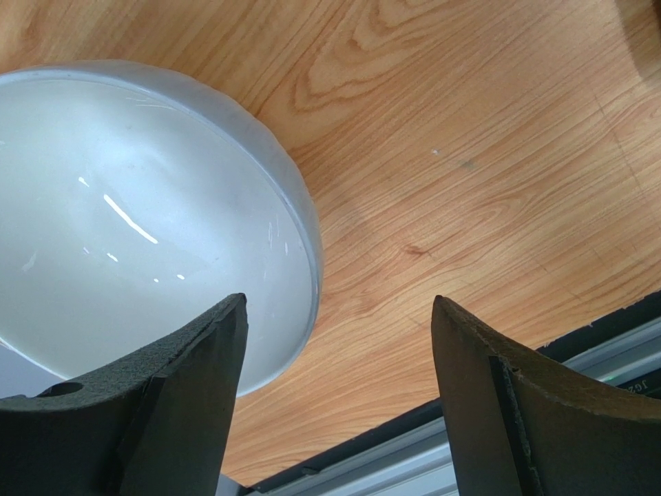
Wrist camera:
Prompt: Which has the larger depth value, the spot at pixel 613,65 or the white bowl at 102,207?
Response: the white bowl at 102,207

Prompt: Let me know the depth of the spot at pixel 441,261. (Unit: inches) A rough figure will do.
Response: 8 inches

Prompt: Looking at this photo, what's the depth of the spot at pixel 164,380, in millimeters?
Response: 80 millimeters

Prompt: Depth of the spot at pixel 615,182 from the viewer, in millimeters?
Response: 173 millimeters

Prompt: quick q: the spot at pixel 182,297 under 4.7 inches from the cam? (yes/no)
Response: no

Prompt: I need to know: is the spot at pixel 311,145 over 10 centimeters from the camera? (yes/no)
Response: yes

